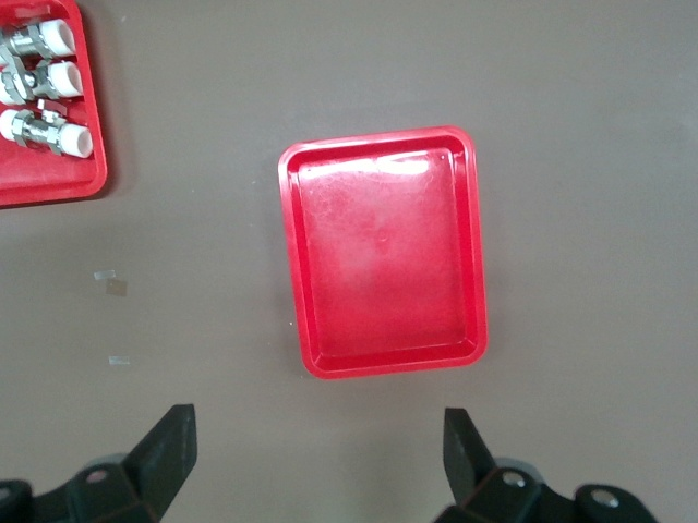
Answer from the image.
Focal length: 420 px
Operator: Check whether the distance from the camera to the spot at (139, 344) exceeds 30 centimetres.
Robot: Yep
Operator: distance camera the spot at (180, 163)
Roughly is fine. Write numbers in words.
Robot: Fifty-nine centimetres
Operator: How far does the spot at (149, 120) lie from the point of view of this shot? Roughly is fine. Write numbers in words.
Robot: Fifty-nine centimetres
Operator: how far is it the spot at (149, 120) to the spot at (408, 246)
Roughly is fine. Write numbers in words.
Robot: Forty centimetres
